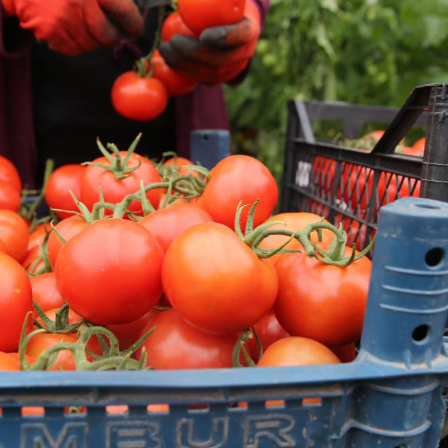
The camera is separated from the plastic crate corner post located at (x=412, y=280) by 49.9 centimetres.
Width-wise, the red tomato located at (x=217, y=280) comes in at 7.4 centimetres.
The distance separating the plastic crate corner post located at (x=412, y=280) and the red tomato located at (x=217, y=280) is roughly 11.8 centimetres.
